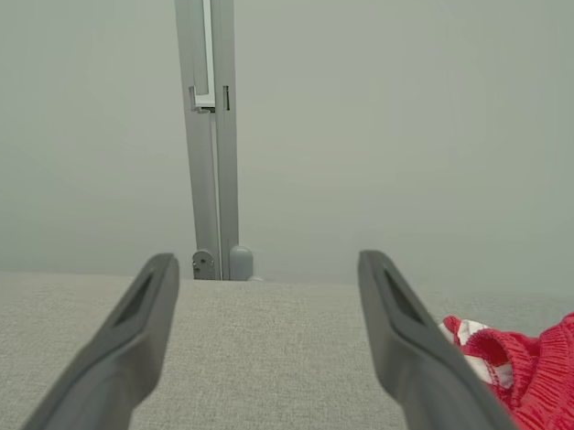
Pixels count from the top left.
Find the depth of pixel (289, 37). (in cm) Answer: About 53.8cm from the camera.
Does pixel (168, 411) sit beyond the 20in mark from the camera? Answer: no
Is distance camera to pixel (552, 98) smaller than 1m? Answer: yes
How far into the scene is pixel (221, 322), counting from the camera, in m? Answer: About 0.365m.
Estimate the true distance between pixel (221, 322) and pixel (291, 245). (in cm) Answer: It's about 28.6cm.
